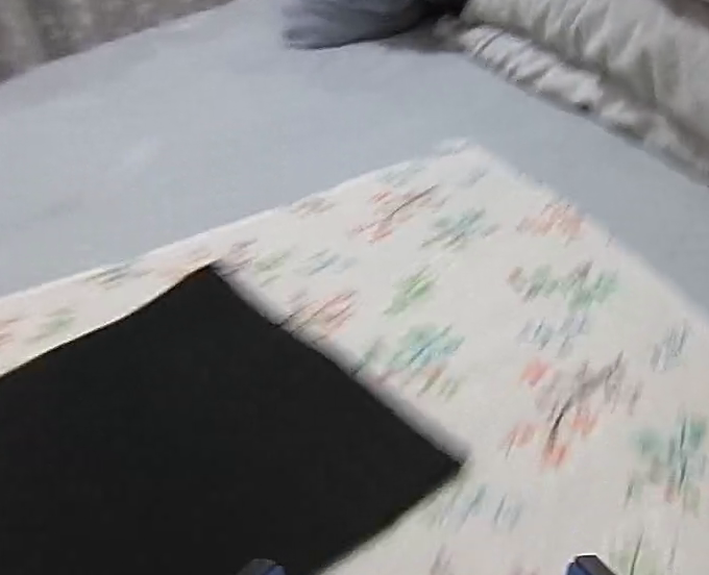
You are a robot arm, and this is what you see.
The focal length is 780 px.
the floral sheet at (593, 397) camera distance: 29.0 cm
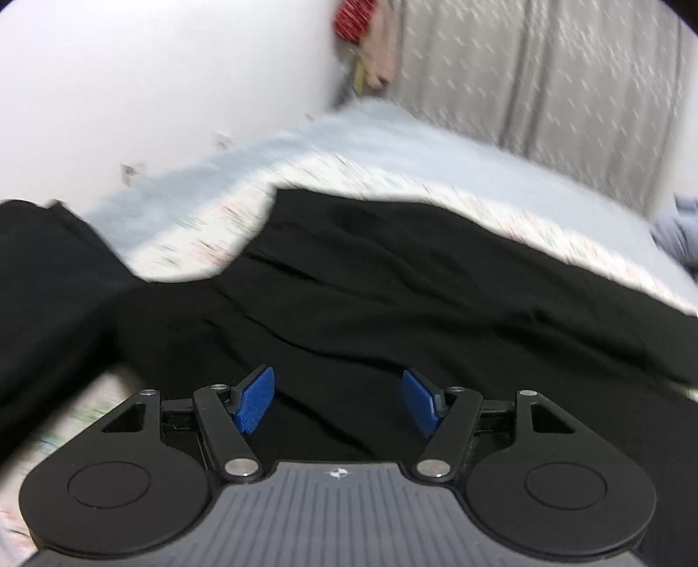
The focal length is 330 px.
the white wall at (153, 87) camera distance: 83.3 cm
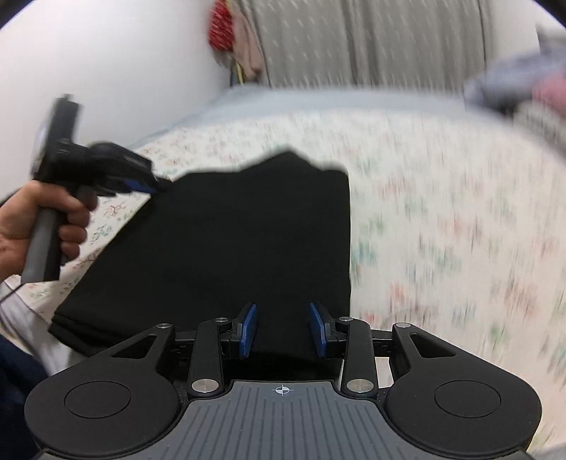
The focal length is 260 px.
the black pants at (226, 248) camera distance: 19.6 cm
